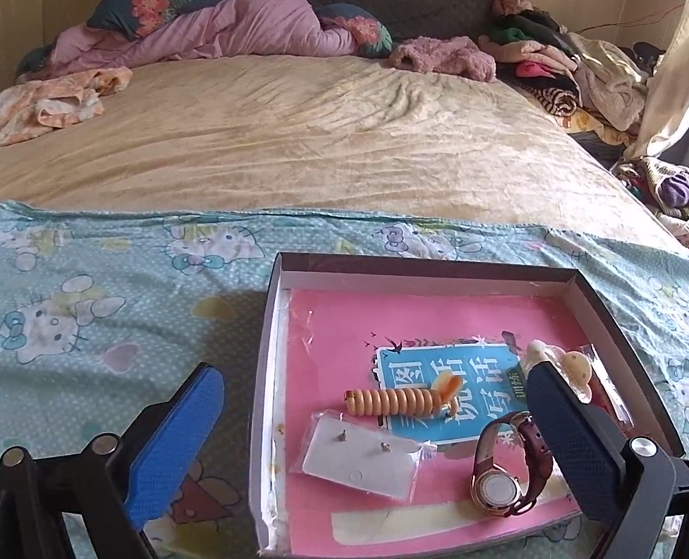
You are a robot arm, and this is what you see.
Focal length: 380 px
Operator: In the actual world, the spot at column 321, row 366 is how far from the spot at column 202, row 409?
Robot: The real-world distance between the spot at column 321, row 366 and the spot at column 202, row 409 is approximately 172 millimetres.
Operator: what depth is the spot at column 163, row 422 at
Robot: Along the camera's viewing axis, the spot at column 163, row 422 is 78 millimetres out.
Operator: Give me the direct distance from the spot at column 621, row 208 to the spot at column 156, row 371.
Robot: The vector from the spot at column 621, row 208 to the spot at column 156, row 371 has a length of 772 millimetres.
Operator: Find the real distance, not the image one, between the spot at column 398, row 65 and the spot at column 163, row 422.
Robot: The distance from the spot at column 398, row 65 to the spot at column 163, row 422 is 1360 millimetres.
Operator: the depth at the spot at column 359, row 33?
Robot: The camera is separated from the spot at column 359, row 33 by 1193 millimetres.
Operator: Give me the depth of the spot at column 398, row 65.
Robot: The depth of the spot at column 398, row 65 is 1161 millimetres.
Operator: What's the camera's distance to the spot at column 156, row 371?
Robot: In camera coordinates, the spot at column 156, row 371 has a depth of 236 millimetres.
